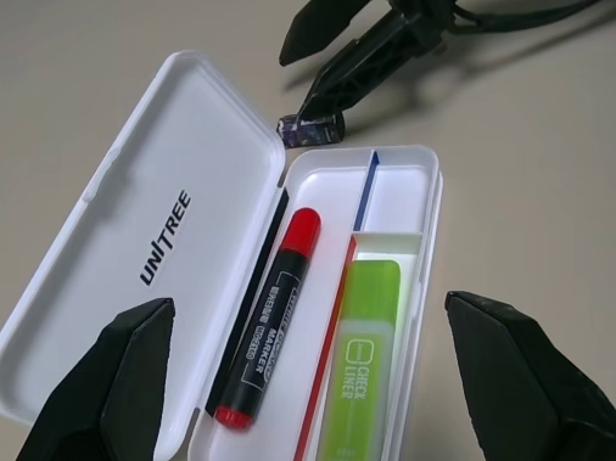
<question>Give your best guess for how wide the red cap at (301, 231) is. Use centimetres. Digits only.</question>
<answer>1.6</answer>
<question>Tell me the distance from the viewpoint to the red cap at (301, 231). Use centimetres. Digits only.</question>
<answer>25.8</answer>
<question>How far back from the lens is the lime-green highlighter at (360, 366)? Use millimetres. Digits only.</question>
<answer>207</answer>
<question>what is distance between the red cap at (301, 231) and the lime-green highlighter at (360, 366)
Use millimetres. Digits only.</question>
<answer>86</answer>
